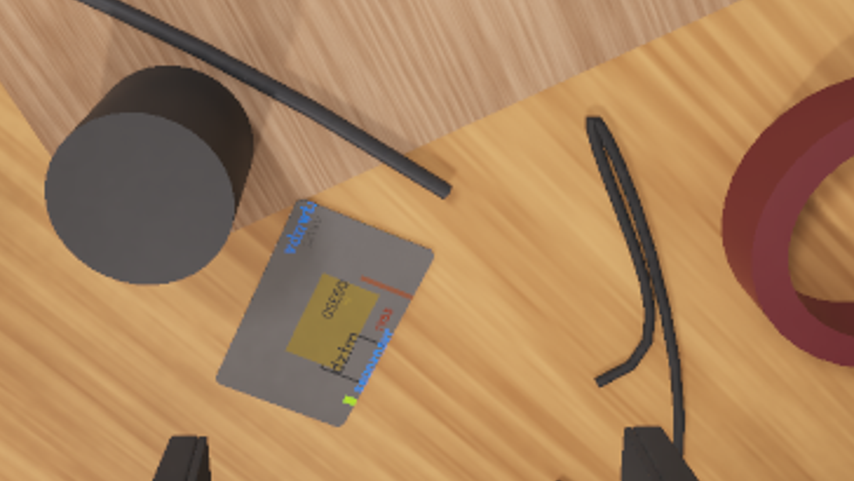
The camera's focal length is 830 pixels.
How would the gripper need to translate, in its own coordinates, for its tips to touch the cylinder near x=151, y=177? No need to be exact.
Move the gripper 7 centimetres to the left, 2 centimetres up and 10 centimetres forward.
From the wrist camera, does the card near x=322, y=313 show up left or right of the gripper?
The card near x=322, y=313? left.
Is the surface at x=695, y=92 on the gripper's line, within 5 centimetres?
no
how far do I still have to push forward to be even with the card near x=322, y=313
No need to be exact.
Estimated 15 centimetres.
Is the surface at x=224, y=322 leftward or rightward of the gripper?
Looks like left.
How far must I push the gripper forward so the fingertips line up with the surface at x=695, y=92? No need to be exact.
14 centimetres forward.
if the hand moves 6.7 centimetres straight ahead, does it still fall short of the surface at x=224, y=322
yes
